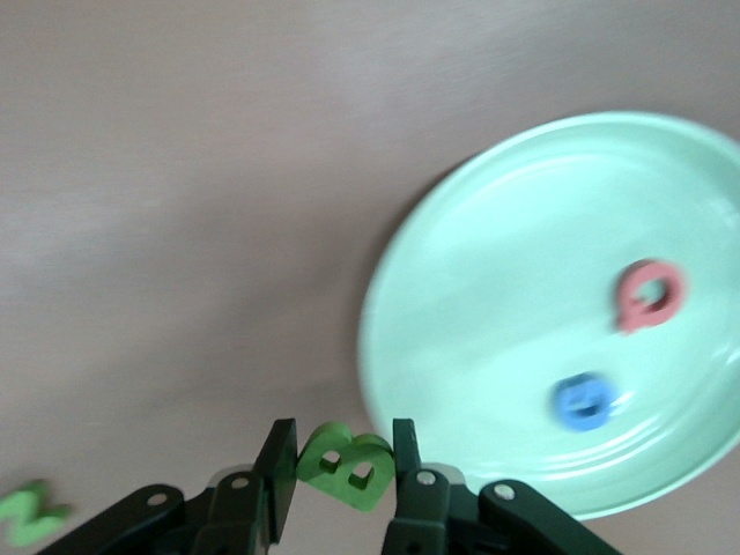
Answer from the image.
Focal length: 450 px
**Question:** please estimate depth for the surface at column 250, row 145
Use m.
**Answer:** 0.197 m.

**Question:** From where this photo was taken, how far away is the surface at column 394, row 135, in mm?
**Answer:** 197 mm.

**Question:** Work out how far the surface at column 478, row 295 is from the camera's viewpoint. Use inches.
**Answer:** 8.5 in.

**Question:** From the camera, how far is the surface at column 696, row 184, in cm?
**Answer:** 19.6 cm.

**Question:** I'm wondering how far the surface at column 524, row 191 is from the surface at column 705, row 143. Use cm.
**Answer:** 7.1 cm.

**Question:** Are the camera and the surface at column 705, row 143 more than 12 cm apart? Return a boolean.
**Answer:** True

